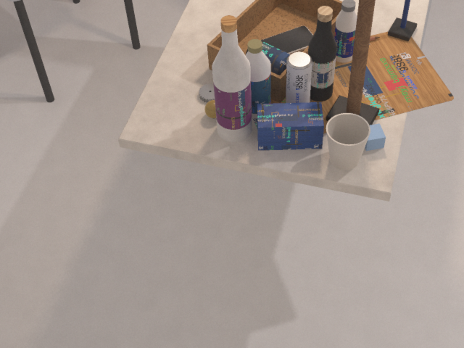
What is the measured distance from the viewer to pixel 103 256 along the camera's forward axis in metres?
2.14

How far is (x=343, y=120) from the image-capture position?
1.51 m

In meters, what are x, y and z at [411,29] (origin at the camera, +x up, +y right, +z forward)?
(0.347, 0.430, 1.765)

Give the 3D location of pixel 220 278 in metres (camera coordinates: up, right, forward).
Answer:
(-0.293, -0.034, 2.077)

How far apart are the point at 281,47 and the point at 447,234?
797 mm

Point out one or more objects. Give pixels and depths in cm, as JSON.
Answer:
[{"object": "bottle", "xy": [232, 85], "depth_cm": 145.2}]

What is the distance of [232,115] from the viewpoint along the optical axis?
59.80 inches

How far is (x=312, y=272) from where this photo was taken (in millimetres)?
2076

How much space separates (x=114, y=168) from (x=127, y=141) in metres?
0.76

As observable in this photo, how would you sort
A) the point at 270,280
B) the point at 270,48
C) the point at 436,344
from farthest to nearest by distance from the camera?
the point at 270,280
the point at 436,344
the point at 270,48

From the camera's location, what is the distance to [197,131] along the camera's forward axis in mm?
1607

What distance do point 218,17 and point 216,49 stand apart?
0.21 metres

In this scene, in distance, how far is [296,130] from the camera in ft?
4.97

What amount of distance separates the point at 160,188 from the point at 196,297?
40.6 centimetres

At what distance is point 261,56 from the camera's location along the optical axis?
151.1 cm

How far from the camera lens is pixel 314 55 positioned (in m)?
1.55

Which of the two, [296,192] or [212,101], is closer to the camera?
[212,101]

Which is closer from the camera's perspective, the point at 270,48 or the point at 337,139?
the point at 337,139
